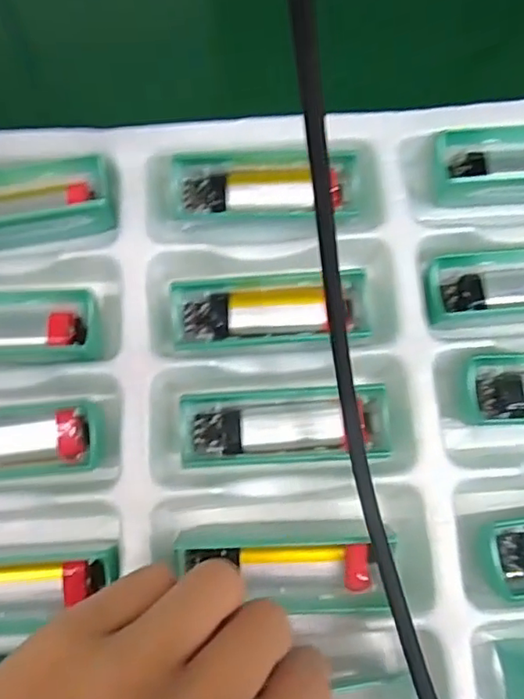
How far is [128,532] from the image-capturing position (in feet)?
0.71

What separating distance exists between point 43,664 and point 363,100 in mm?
1025

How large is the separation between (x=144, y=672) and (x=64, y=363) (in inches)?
4.96

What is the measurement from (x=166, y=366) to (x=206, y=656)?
0.365ft

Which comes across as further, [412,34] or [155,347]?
[412,34]

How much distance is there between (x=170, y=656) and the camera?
15.2 centimetres

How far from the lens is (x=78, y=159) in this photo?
0.835 ft

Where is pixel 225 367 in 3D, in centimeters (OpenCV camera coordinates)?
(-1.5, 0.7, 23.9)

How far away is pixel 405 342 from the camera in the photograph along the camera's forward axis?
23.4 cm

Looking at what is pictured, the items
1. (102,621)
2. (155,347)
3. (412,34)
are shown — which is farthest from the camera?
(412,34)

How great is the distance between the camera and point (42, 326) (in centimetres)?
24.0

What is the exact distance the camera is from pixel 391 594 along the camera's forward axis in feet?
0.63

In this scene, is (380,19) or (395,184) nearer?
(395,184)

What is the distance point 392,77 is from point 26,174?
882mm

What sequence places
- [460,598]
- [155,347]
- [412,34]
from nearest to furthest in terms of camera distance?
[460,598], [155,347], [412,34]

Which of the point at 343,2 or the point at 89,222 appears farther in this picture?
the point at 343,2

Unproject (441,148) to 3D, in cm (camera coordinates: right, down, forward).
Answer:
(7.9, -8.8, 25.8)

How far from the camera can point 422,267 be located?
244mm

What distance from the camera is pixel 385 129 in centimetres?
26.3

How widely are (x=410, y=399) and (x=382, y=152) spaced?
0.11m

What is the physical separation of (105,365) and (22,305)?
0.05 m

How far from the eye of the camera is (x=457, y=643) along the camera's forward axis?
207 millimetres

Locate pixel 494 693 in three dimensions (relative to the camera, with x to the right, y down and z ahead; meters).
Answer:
(0.087, 0.128, 0.220)
